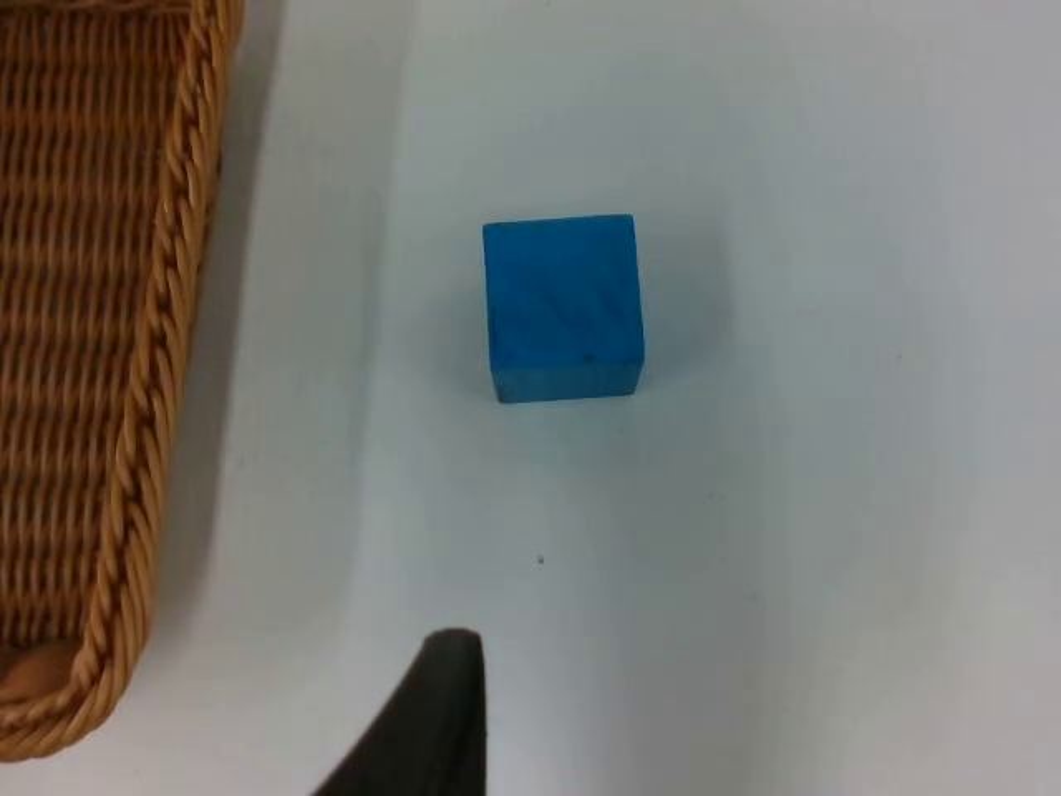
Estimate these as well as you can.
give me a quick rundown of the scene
A blue cube sits on a white surface, with part of a brown wicker basket to its left. Something rounded and brown is just visible in the basket's lower corner. A dark shape, probably a gripper finger, pokes in from the bottom edge.
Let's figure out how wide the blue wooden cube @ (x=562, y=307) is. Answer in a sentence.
I'd estimate 4.8 cm.
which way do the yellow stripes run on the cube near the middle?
There are no yellow stripes on it, the cube is plain blue.
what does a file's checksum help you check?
It helps you check that the file hasn't been corrupted or changed.
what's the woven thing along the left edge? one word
Basket
